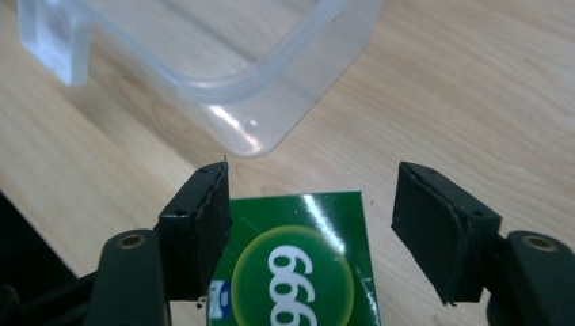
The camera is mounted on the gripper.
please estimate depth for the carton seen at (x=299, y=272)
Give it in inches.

5 in.

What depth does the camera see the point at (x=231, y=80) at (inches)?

10 in.

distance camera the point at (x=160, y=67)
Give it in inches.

11 in.

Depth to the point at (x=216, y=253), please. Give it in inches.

3 in.

